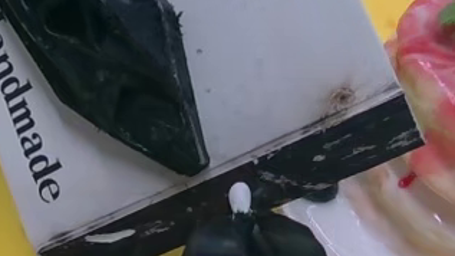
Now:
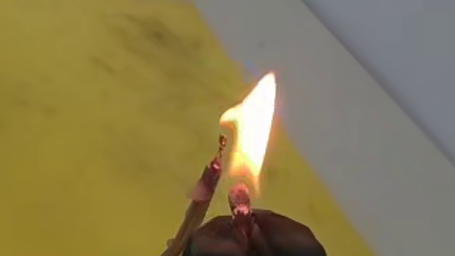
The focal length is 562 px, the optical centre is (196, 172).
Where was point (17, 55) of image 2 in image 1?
out of view
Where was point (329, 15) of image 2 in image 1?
out of view
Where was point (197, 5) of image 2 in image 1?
out of view
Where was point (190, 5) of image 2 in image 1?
out of view
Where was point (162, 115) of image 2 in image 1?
out of view
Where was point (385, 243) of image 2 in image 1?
out of view
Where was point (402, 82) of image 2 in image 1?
out of view
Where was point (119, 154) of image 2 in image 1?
out of view
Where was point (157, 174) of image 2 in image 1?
out of view
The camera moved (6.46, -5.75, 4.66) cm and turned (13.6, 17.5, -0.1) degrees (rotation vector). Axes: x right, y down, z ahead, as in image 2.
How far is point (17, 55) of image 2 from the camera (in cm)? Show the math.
In image 1: out of view, so can't triangulate
Depth ~ 33.8 cm
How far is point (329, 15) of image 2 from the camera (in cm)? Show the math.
In image 1: out of view, so can't triangulate
Depth ~ 74.5 cm
